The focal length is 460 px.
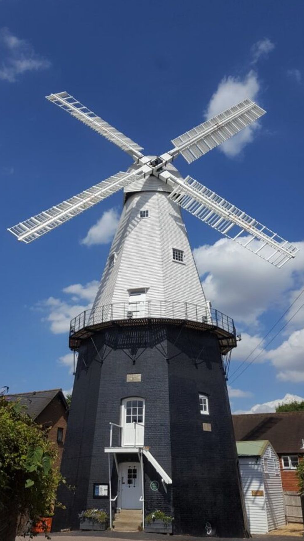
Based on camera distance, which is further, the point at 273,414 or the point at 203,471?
the point at 273,414

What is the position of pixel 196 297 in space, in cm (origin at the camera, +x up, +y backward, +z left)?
(-131, -2249, -215)

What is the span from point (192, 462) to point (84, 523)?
4.85 m

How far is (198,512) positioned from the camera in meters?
18.1

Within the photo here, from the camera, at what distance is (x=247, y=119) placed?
29.3 meters

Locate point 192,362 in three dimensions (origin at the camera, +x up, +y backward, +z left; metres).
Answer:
(-4.18, -20.88, -1.83)

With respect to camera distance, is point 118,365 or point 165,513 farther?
point 118,365

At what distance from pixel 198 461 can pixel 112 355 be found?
5756 mm

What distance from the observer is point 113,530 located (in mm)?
17750

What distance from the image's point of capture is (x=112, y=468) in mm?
18864

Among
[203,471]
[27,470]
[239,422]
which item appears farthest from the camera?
[239,422]

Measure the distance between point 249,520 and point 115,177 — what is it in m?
18.9

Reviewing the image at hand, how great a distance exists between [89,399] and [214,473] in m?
6.28

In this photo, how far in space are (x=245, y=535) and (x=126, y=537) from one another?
19.9 feet

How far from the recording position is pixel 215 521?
18558mm

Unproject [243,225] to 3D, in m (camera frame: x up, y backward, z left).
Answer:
(2.34, -23.71, -4.73)

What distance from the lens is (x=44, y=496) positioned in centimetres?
693

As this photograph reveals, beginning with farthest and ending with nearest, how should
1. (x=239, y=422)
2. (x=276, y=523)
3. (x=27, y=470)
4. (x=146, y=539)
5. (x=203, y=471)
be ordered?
(x=239, y=422) → (x=276, y=523) → (x=203, y=471) → (x=146, y=539) → (x=27, y=470)

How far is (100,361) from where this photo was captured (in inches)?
828

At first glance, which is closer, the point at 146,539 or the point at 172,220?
the point at 146,539

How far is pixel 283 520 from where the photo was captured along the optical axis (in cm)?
2468

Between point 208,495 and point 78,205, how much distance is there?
14.8 meters

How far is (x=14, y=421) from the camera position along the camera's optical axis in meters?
6.75
